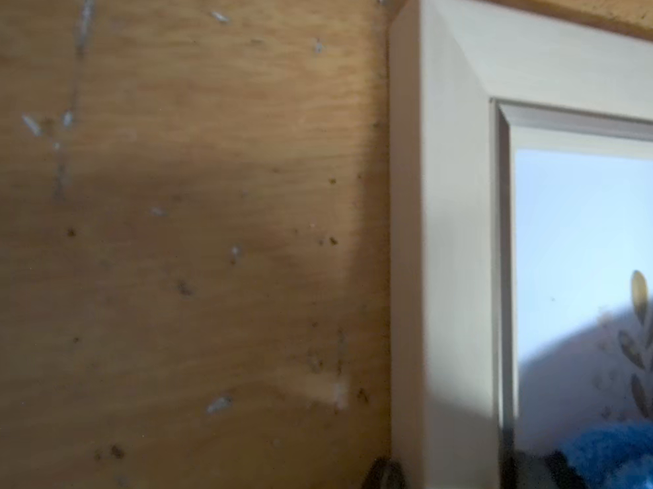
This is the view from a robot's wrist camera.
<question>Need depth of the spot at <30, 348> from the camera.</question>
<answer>9.0 centimetres</answer>
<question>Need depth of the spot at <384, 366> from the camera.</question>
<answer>9.8 centimetres</answer>
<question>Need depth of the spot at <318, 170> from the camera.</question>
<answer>9.5 centimetres</answer>
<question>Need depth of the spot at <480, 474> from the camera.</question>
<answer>8.1 centimetres</answer>
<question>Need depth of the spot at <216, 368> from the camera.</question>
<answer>9.3 centimetres</answer>
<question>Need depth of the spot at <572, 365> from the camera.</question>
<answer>9.5 centimetres</answer>
